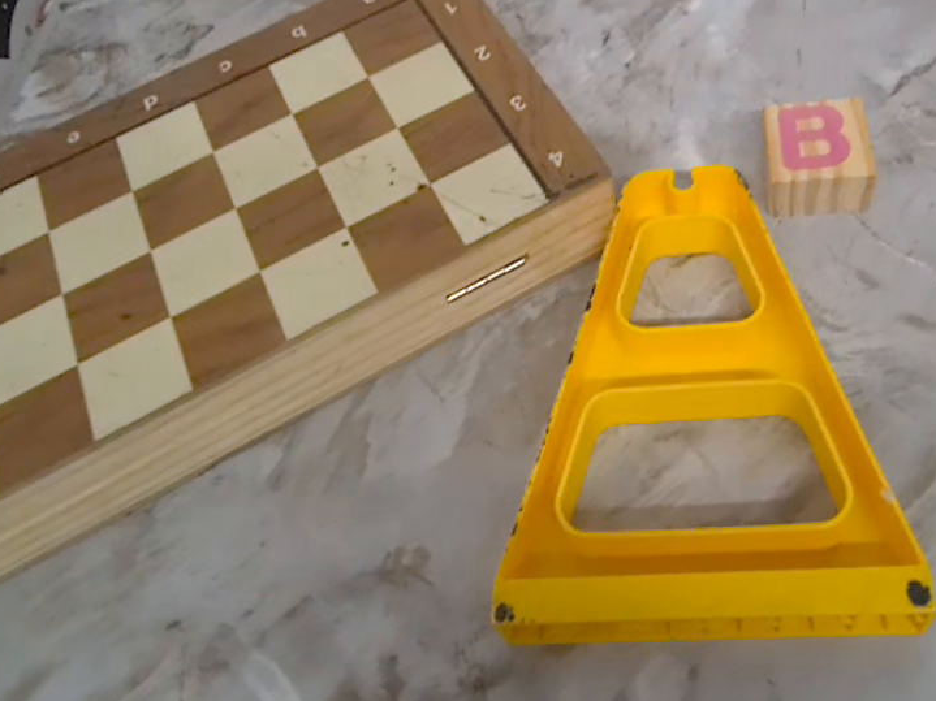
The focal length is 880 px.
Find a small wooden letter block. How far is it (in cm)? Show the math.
Pixel: (820, 160)
Opposite edges: (817, 101), (822, 212)
Apparent size = sqrt((822 - 817)^2 + (212 - 101)^2) = 111 px
Actual size ≈ 3.3 cm
Depth = focal length * actual size / apparent size = 880 * 3.3 / 111 = 26.2 cm
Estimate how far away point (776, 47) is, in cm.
30.7
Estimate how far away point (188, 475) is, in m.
0.242
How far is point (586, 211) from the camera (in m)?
0.249
